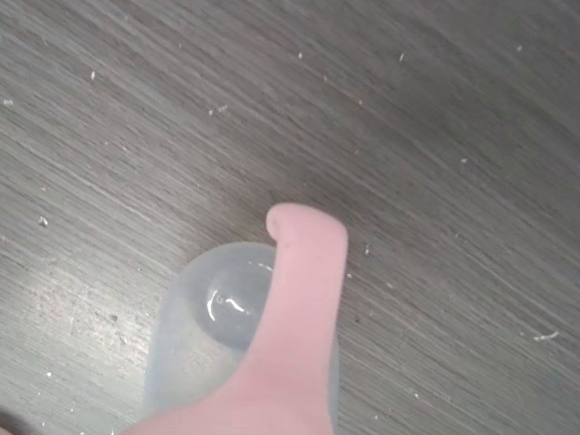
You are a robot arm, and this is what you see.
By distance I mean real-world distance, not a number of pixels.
Euclidean point (384, 42)–point (218, 168) ... 9 centimeters.
viewer distance to point (249, 14) ... 18 centimeters.
point (451, 171) z-depth ... 20 centimeters.
distance camera to point (533, 315) ... 21 centimeters.
sensor-to-point (572, 113) distance ... 20 centimeters.
distance from point (533, 315) to point (451, 171) ... 9 centimeters.
